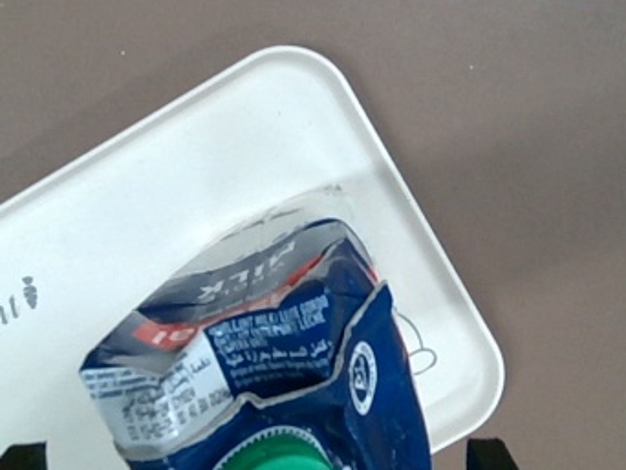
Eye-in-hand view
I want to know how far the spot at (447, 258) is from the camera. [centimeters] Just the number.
35.5
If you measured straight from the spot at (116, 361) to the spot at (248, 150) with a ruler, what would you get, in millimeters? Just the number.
182
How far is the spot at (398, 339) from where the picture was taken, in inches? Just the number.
8.4
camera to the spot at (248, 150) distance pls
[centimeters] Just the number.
34.2
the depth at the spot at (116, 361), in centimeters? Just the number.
17.6
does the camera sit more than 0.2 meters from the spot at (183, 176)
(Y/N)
Y
